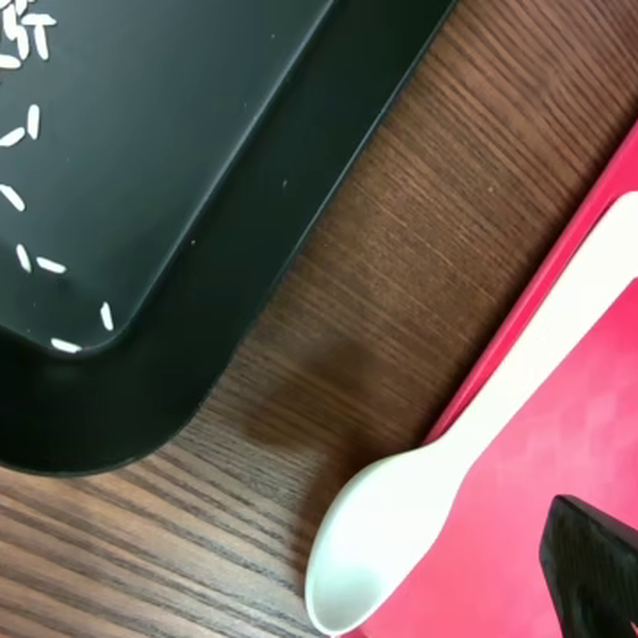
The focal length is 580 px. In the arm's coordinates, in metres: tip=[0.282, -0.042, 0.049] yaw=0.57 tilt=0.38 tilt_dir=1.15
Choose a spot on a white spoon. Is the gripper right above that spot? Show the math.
White spoon: at (387, 513)
Going straight down, the gripper lands at: (190, 392)
Gap right in the picture ≈ 0.056 m
Gap up in the picture ≈ -0.042 m
Picture right, in the arm's axes = (cos(yaw), sin(yaw)) = (cos(0.57), sin(0.57)) = (0.842, 0.540)
Picture up, in the arm's axes = (-sin(yaw), cos(yaw)) = (-0.540, 0.842)
Move = gap right * picture right + gap up * picture up = 0.056 * (0.842, 0.540) + (-0.042) * (-0.540, 0.842) = (0.070, -0.005) m
New position = tip + move = (0.282, -0.042) + (0.070, -0.005) = (0.352, -0.047) m
Distance to move = sqrt(0.070^2 + (-0.005)^2) = 0.070 m
Lined up (within 0.02 m)? 0.070 >= 0.02, so no
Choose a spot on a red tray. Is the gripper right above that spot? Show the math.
Red tray: at (619, 435)
Going straight down, the gripper lands at: (190, 392)
Gap right in the picture ≈ 0.155 m
Gap up in the picture ≈ -0.034 m
Picture right, in the arm's axes = (cos(yaw), sin(yaw)) = (cos(0.57), sin(0.57)) = (0.842, 0.540)
Picture up, in the arm's axes = (-sin(yaw), cos(yaw)) = (-0.540, 0.842)
Move = gap right * picture right + gap up * picture up = 0.155 * (0.842, 0.540) + (-0.034) * (-0.540, 0.842) = (0.149, 0.055) m
New position = tip + move = (0.282, -0.042) + (0.149, 0.055) = (0.431, 0.013) m
Distance to move = sqrt(0.149^2 + 0.055^2) = 0.159 m
Lined up (within 0.02 m)? 0.159 >= 0.02, so no
